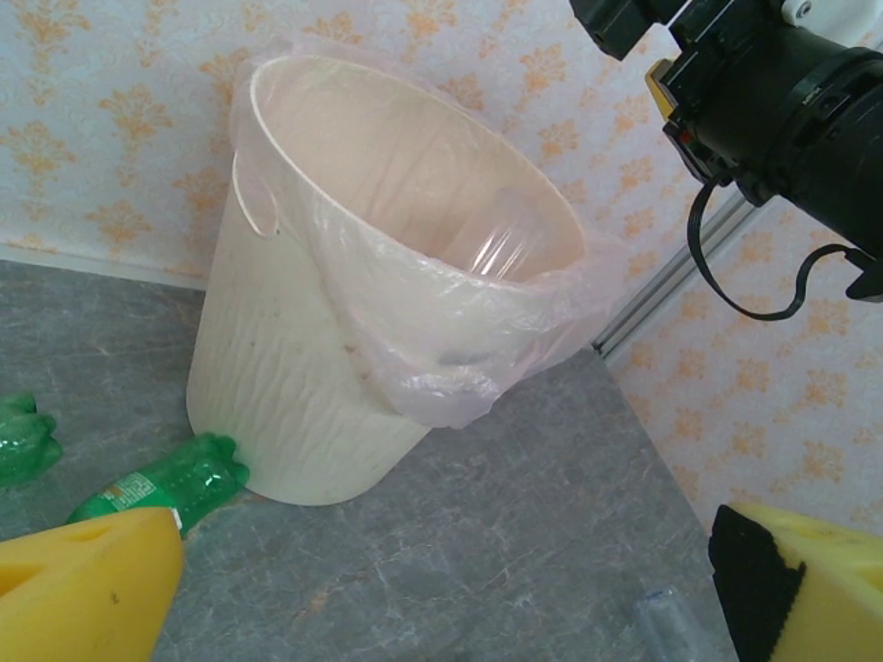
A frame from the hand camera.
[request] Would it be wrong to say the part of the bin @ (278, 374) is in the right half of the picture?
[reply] Yes
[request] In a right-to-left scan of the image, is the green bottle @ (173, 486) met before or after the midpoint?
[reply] After
